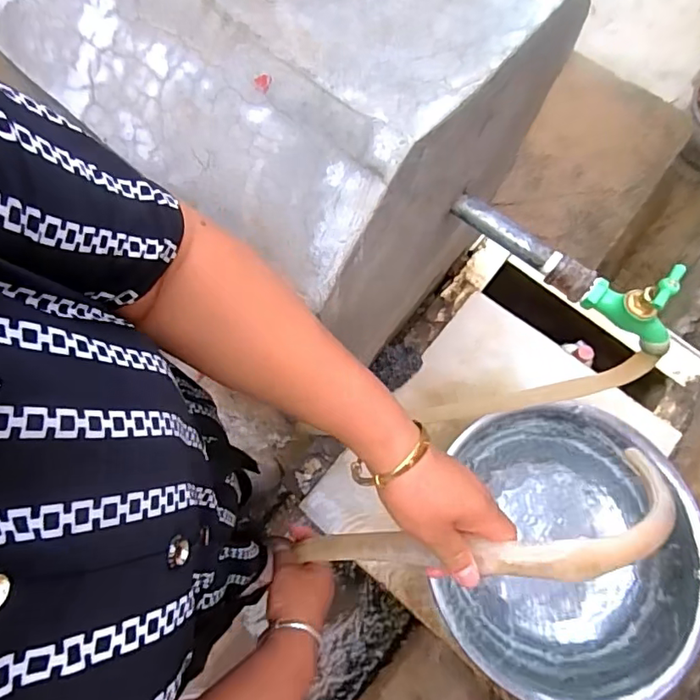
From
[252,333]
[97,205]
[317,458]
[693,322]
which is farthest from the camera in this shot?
[693,322]

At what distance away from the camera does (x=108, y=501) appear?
0.696 ft

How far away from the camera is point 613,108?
142.0cm

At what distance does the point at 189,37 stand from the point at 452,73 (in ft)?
0.628

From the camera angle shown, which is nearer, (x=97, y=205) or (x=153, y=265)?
(x=97, y=205)

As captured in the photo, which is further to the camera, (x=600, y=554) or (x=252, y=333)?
(x=600, y=554)

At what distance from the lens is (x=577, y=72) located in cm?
146.0

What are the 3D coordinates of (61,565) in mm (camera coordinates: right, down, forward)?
(-100, 72, 191)

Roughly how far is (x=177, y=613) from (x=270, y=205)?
0.808 ft

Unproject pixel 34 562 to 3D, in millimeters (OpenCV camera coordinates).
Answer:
(-104, 67, 181)

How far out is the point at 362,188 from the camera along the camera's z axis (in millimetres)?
339

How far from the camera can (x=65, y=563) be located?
19.2cm

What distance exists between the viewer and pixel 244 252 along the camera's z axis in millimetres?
321

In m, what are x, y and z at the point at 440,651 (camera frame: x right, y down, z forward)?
(0.179, 0.601, 1.200)

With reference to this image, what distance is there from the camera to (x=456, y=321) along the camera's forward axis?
0.907 meters

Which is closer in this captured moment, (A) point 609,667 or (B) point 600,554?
(B) point 600,554

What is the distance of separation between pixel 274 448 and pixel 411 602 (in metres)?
0.593

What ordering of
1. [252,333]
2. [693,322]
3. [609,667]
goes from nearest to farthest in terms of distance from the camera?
1. [252,333]
2. [609,667]
3. [693,322]

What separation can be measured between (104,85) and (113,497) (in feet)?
1.106

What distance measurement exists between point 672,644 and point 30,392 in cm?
78.3

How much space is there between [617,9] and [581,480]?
171.4 cm

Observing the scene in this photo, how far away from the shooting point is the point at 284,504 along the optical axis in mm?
1280

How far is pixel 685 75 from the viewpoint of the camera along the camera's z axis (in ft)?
5.702
